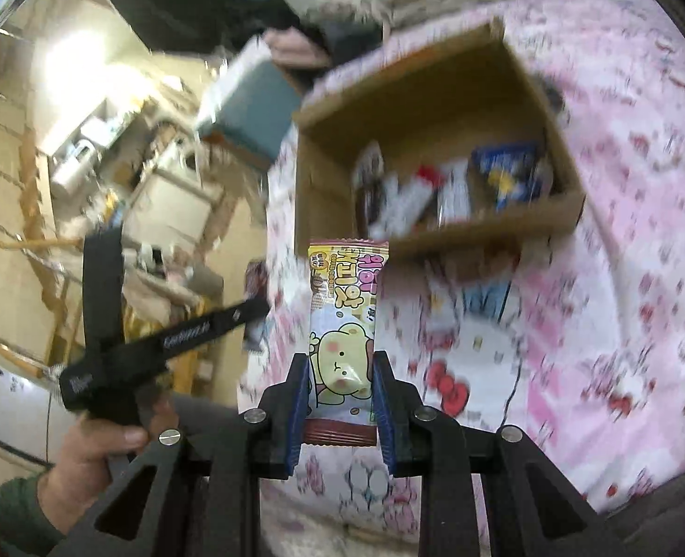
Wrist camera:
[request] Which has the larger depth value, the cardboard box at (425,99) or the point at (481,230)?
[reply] The cardboard box at (425,99).
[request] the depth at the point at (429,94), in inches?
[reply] 10.9 in.
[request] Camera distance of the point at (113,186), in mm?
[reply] 2095 mm.
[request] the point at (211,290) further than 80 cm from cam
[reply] Yes.
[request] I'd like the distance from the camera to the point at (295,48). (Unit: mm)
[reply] 795 mm.
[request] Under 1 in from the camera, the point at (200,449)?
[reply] No.
